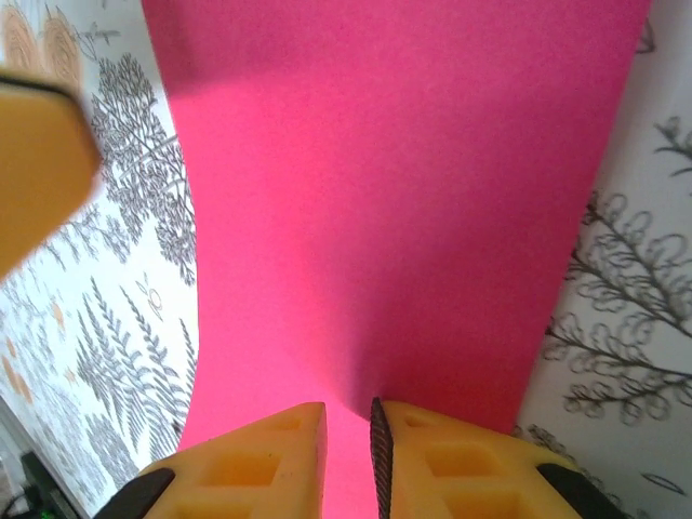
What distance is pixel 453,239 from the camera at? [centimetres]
6.9 centimetres from the camera.
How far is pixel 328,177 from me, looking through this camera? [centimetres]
Roughly 8.1 centimetres.
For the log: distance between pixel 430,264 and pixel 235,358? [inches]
Looks like 2.8 inches.
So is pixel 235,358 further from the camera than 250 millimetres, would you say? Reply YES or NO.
NO
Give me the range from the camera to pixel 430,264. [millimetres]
About 73 millimetres from the camera.
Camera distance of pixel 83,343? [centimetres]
The depth is 21.7 centimetres.
